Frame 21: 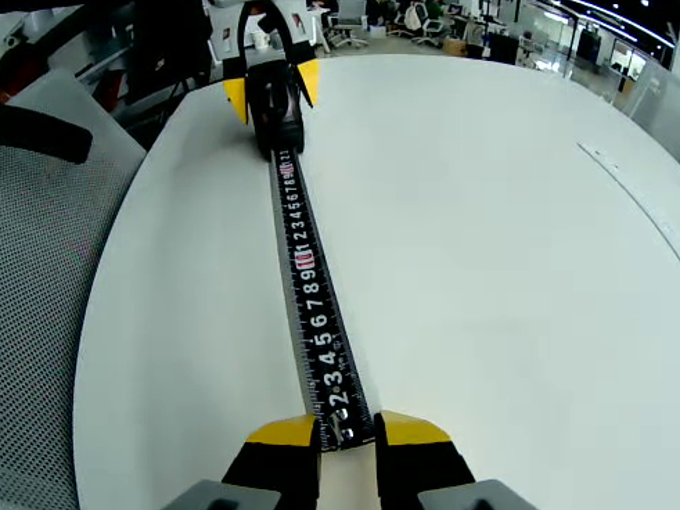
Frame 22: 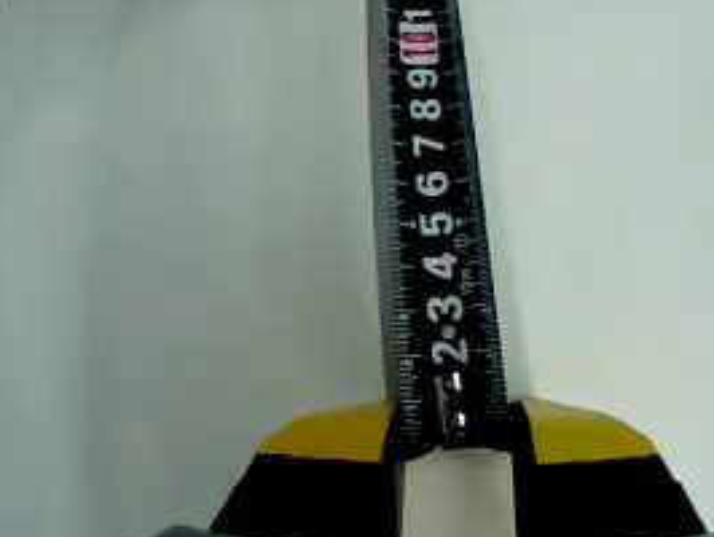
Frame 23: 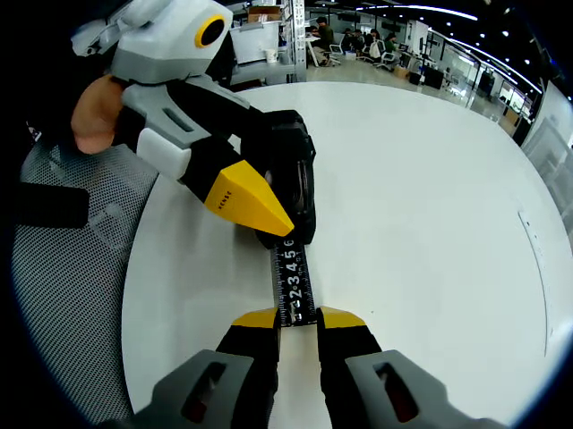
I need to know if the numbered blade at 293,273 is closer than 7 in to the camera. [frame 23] Yes.
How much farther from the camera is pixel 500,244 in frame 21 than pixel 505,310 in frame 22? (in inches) 1.8 in.
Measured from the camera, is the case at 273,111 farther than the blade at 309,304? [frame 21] Yes.
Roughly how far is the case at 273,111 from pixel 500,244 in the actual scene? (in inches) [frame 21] 8.2 in.
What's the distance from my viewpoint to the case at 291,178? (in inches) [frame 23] 4.4 in.
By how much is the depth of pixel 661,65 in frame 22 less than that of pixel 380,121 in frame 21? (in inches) 6.5 in.
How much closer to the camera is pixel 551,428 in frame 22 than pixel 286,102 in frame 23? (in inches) 8.5 in.
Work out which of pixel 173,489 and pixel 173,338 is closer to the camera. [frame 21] Pixel 173,489.
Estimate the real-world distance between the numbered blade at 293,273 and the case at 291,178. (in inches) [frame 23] 2.5 in.
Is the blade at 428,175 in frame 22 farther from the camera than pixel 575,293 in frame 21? No.
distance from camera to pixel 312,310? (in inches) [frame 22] 5.8 in.
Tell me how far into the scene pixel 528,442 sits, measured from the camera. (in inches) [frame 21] 4.0 in.
